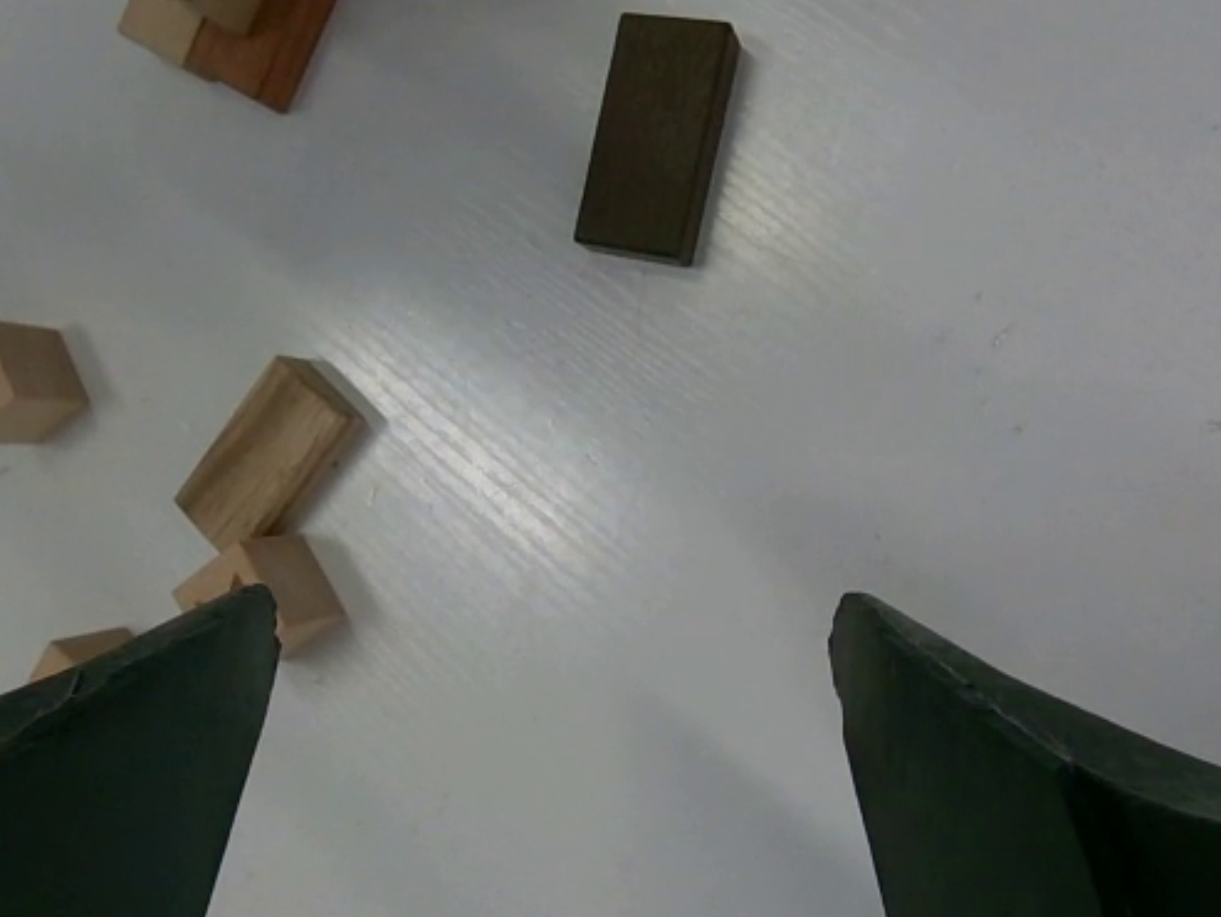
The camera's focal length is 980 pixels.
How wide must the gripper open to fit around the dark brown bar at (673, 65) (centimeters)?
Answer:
3.1
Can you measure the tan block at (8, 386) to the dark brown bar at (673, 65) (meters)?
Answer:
0.224
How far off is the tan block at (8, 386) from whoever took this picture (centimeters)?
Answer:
30.2
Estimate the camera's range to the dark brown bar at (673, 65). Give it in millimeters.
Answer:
244
